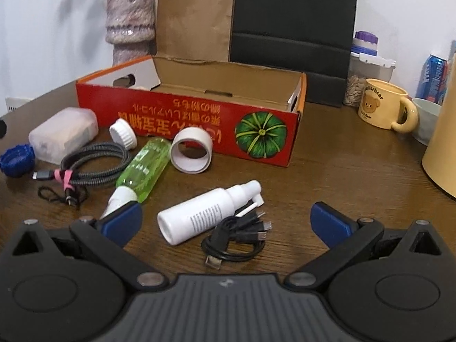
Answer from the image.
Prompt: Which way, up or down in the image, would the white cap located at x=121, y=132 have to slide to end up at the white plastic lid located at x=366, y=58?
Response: up

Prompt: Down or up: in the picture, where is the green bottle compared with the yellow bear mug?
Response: down

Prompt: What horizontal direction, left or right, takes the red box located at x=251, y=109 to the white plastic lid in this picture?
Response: right

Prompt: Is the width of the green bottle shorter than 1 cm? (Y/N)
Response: N

